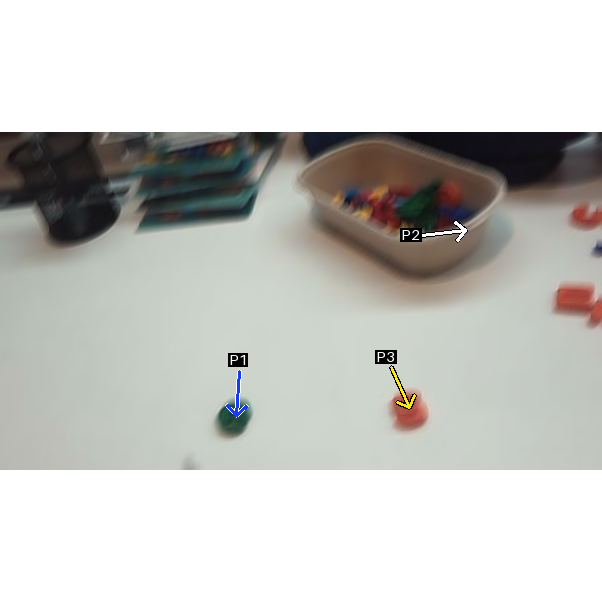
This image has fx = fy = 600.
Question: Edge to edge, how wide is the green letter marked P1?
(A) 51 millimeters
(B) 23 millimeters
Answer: B

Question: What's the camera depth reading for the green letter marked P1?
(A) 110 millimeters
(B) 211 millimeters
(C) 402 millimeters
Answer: C

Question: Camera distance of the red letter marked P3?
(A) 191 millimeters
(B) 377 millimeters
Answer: B

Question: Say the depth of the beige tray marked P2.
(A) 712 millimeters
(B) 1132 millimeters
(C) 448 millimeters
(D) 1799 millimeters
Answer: C

